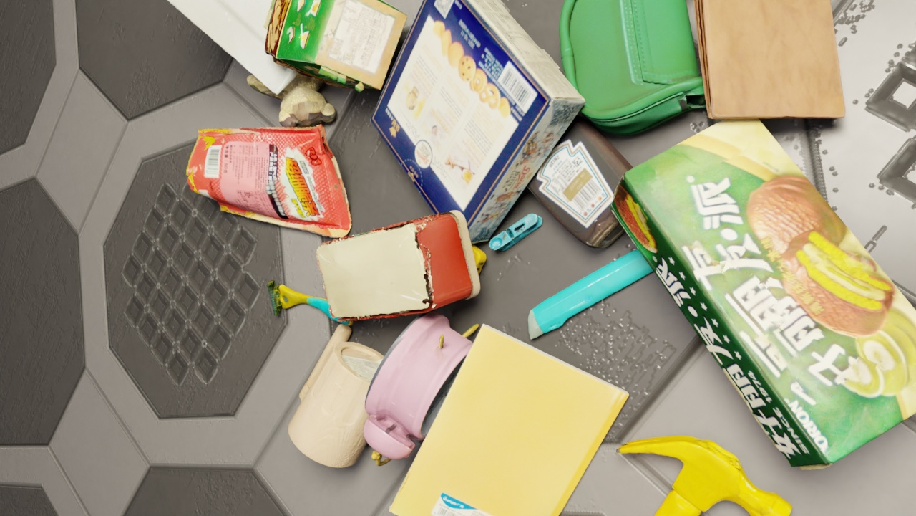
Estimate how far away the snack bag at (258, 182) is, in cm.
76.5
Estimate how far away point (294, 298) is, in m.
0.741
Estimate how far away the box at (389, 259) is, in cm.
63.7
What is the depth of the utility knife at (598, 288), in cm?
59.3
